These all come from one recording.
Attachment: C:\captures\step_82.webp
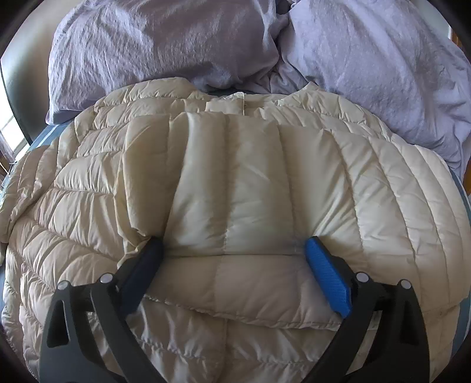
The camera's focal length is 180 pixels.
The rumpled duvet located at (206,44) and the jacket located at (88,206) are 9 inches apart.
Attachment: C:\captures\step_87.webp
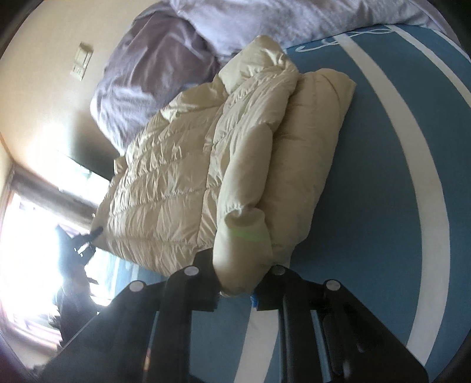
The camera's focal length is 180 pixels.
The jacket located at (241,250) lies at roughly 3 inches from the camera.
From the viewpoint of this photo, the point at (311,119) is 4 inches away.
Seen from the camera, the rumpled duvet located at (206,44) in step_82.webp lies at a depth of 7 inches.
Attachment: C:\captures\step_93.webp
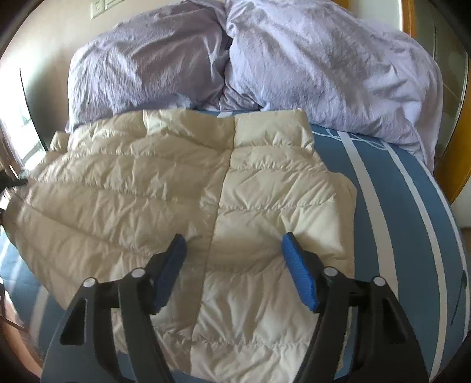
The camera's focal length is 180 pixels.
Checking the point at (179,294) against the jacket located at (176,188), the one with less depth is the point at (179,294).
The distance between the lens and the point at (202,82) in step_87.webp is 15 inches.
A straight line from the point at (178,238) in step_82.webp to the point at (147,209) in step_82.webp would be 1 inch long.
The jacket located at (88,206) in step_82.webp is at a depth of 4 inches.
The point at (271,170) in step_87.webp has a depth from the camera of 4 inches.
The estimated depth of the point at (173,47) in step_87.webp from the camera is 13 inches.
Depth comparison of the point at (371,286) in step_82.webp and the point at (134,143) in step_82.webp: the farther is the point at (134,143) in step_82.webp.
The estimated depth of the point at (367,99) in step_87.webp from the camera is 5 inches.
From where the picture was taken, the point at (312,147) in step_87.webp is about 4 inches away.
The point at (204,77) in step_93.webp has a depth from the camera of 13 inches.
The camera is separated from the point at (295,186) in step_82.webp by 4 inches.
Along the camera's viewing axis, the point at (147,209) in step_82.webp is 4 inches out.
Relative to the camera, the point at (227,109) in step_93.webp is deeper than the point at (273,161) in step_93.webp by 9 inches.
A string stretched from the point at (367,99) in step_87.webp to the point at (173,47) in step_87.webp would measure 17 inches.
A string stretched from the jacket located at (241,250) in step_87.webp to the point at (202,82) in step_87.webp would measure 17 inches.
